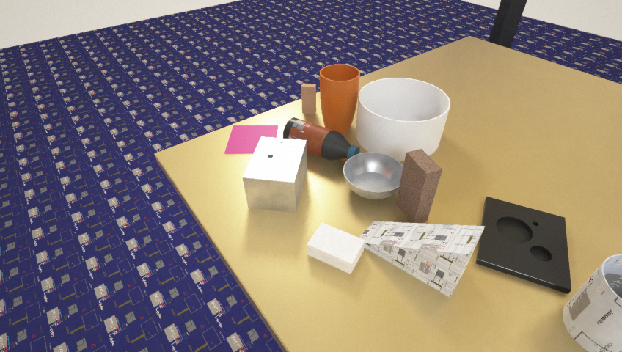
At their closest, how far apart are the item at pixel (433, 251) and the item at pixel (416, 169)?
3.2 cm
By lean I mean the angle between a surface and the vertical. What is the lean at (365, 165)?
36°
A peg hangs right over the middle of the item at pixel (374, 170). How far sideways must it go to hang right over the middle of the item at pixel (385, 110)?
18.3 cm
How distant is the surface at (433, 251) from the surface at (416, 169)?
13.2 cm
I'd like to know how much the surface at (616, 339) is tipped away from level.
90°
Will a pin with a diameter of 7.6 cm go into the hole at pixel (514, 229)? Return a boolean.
False
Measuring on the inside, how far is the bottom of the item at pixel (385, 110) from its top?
9.1 cm
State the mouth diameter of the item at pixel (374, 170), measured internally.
10.8 cm
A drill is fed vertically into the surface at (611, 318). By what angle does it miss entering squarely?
90°
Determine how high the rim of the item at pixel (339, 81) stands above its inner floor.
12.8 cm
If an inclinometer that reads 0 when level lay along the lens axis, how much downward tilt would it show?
41°
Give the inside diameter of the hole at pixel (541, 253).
2.9 cm
